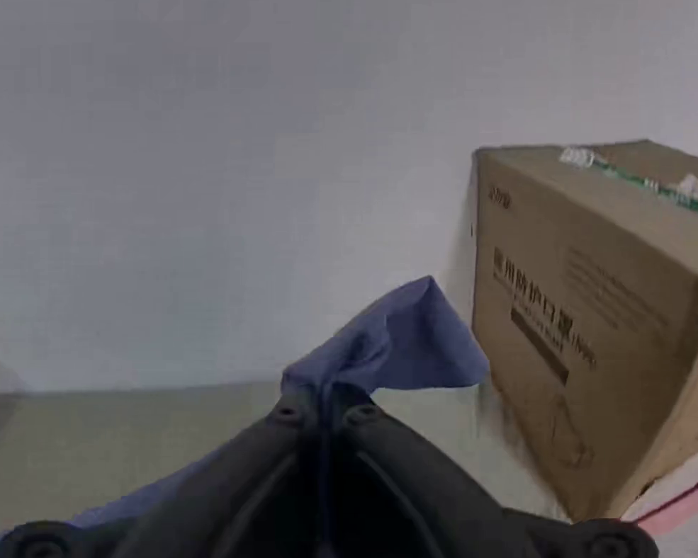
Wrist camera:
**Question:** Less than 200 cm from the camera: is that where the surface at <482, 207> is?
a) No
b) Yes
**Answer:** b)

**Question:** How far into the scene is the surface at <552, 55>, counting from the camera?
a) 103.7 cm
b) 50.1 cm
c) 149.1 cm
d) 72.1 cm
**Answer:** d)

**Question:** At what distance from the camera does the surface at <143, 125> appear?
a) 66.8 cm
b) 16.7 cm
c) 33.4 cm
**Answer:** a)

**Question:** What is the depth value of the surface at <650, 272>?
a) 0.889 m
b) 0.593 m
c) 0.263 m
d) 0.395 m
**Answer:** d)

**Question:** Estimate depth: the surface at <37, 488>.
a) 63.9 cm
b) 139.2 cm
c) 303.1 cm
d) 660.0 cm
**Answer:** a)

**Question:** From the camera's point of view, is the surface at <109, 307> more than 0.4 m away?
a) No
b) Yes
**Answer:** b)

